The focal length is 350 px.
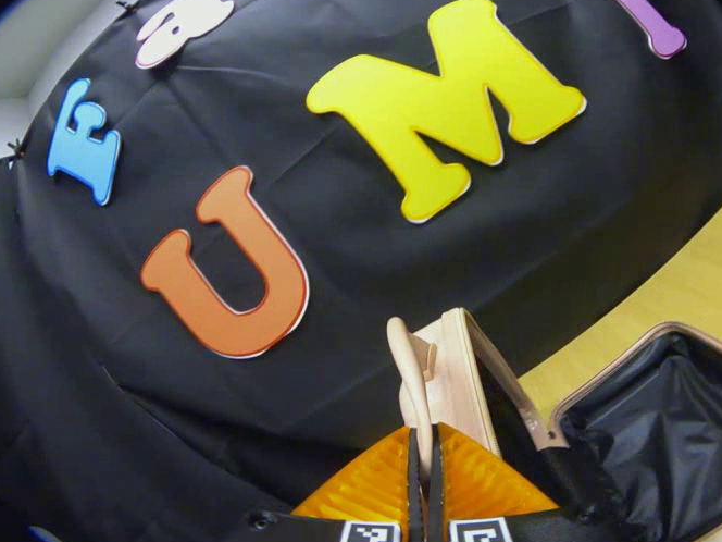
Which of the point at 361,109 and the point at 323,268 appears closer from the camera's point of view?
the point at 361,109

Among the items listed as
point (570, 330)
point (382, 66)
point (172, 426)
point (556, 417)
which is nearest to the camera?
point (556, 417)

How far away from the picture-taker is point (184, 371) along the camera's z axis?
0.587 m

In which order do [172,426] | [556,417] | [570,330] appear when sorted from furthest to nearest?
[172,426]
[570,330]
[556,417]

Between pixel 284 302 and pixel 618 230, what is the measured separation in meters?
0.543

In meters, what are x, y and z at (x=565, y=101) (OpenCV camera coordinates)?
(0.283, -0.287, 0.386)

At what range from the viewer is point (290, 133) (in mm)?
475

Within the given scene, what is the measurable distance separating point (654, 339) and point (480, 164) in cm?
35.2

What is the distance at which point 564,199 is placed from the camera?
430mm

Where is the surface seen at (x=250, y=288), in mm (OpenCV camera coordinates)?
(-180, 32, 543)

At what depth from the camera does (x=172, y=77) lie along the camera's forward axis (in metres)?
0.481

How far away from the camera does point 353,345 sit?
54.3 centimetres

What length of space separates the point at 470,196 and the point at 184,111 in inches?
20.13

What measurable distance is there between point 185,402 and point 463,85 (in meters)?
0.796

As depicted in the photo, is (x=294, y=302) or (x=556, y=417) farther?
(x=294, y=302)

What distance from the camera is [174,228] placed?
0.544m

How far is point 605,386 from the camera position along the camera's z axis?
0.322 metres

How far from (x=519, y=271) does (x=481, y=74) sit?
33.6 cm

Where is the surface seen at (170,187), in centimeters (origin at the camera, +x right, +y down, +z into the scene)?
(-34.1, -16.2, 53.1)

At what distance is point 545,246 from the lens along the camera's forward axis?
1.487 ft

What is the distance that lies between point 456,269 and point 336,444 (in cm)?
45.5

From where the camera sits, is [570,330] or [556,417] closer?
[556,417]

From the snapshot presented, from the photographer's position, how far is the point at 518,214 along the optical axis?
0.448 m
